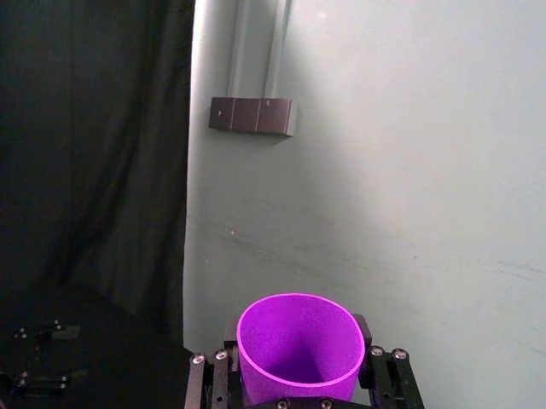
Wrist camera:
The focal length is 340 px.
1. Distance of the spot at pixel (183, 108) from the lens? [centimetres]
96.5 cm.
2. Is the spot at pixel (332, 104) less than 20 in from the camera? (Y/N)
N
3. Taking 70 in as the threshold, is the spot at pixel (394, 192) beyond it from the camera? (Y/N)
N
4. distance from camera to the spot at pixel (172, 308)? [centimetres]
That's 96.1 cm.
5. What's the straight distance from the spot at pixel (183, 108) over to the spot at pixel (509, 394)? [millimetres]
Roughly 1009 mm.
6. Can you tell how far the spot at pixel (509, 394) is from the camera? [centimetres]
It's 63.6 cm away.
